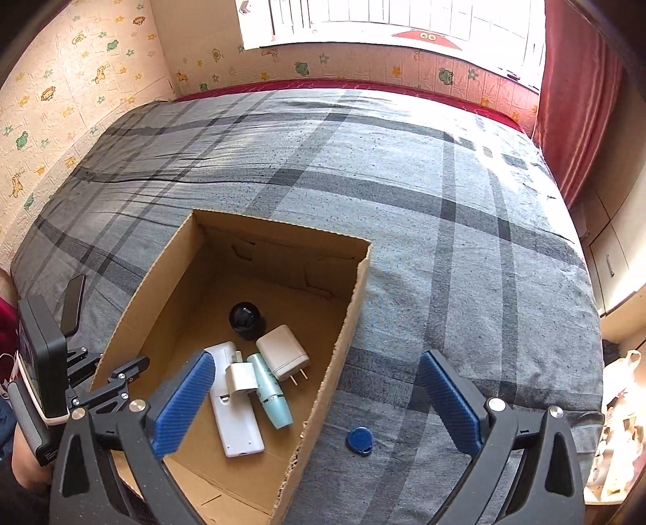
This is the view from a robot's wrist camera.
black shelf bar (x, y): Can't see any black shelf bar
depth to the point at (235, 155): 53 centimeters
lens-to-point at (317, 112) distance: 60 centimeters
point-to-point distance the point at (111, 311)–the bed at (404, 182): 59 centimeters
